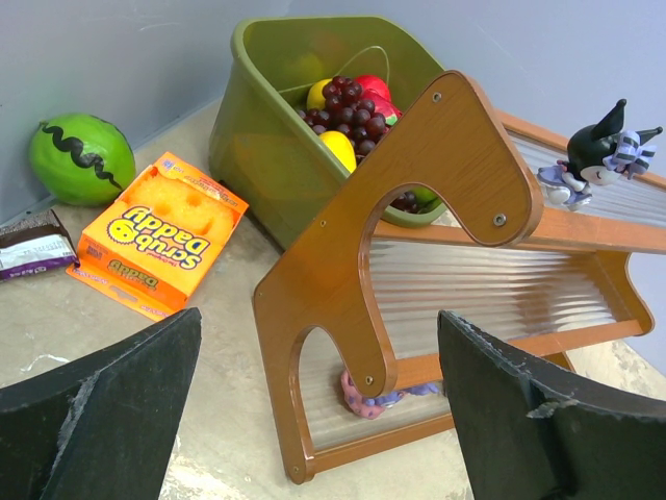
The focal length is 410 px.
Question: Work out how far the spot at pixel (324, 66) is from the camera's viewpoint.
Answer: Roughly 0.588 m from the viewpoint.

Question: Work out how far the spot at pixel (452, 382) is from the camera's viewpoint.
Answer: Roughly 0.129 m from the viewpoint.

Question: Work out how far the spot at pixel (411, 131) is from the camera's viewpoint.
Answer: Roughly 0.249 m from the viewpoint.

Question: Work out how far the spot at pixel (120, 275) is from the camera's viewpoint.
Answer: Roughly 0.359 m from the viewpoint.

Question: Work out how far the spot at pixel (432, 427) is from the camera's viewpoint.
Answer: Roughly 0.444 m from the viewpoint.

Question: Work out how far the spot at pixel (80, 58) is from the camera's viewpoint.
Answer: Roughly 0.341 m from the viewpoint.

